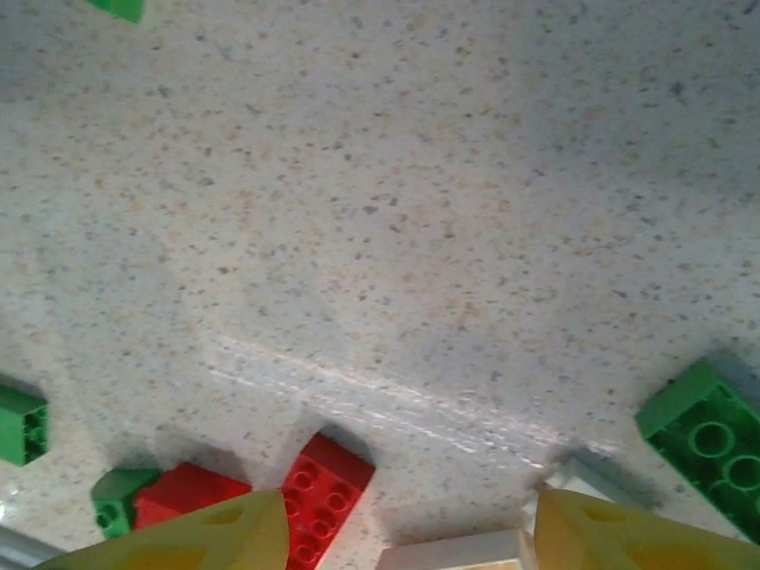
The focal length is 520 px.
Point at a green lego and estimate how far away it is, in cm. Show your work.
Location: (9, 414)
Edge pixels: (11, 387), (11, 461)
Span in pixels = 461 - 387 = 74 px
Physical span ≈ 3.8 cm
Distance = focal length × physical span / span in pixels = 520 × 3.8 / 74 = 26.7 cm
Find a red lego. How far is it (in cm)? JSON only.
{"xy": [328, 477], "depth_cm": 21.5}
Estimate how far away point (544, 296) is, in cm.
19.2
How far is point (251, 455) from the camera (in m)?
0.24
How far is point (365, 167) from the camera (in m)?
0.20
